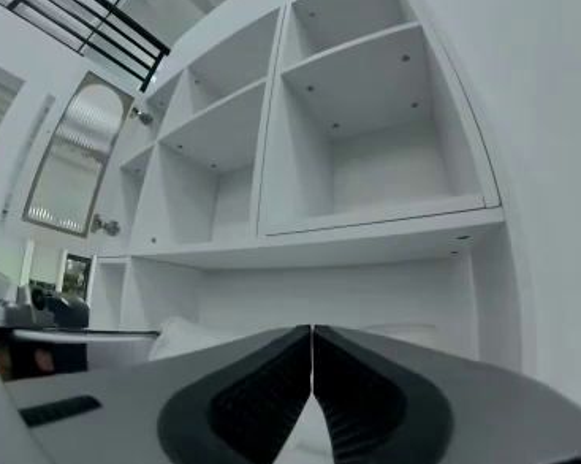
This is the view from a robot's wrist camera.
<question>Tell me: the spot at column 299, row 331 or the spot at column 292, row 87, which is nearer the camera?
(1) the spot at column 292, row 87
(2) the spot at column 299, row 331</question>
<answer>2</answer>
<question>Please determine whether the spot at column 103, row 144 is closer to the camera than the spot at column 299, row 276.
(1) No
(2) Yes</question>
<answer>1</answer>
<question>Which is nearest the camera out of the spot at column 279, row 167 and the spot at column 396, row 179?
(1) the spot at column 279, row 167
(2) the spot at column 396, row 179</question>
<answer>1</answer>
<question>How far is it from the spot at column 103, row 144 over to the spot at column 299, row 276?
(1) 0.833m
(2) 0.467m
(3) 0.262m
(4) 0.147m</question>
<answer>1</answer>
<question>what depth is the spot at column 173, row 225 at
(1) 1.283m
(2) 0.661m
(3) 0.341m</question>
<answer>2</answer>
